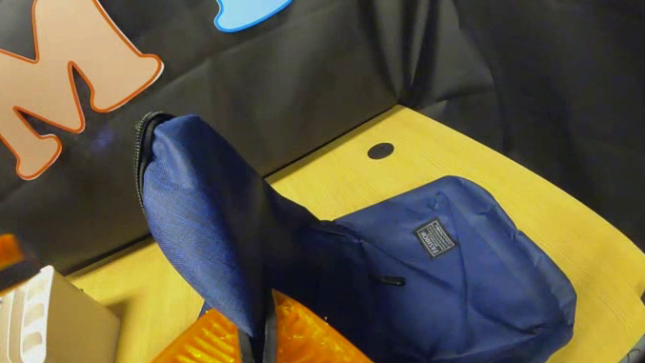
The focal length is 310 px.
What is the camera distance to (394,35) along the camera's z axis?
1.776ft

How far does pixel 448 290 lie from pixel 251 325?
0.220 metres

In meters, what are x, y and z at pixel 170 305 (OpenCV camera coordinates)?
(-0.245, 0.245, 0.430)

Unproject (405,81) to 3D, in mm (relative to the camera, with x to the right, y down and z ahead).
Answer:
(183, -233, 599)

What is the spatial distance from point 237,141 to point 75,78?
0.325m

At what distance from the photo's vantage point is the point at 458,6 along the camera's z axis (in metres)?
0.542

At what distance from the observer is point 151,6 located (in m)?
0.370

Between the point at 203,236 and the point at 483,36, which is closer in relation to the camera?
the point at 203,236

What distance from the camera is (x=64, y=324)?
11.57 inches

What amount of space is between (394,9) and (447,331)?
0.613m

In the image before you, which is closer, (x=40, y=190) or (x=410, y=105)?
(x=40, y=190)

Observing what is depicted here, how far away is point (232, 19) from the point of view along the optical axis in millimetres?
434

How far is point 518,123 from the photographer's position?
1.971 ft

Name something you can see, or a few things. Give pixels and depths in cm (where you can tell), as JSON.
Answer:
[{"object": "yellow worktop", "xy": [565, 216]}, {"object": "bookshelf", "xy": [51, 331], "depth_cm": 26.0}]

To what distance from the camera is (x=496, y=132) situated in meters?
0.643

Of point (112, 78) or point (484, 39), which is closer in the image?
point (112, 78)

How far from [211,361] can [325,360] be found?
39 mm

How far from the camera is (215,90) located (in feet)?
1.564
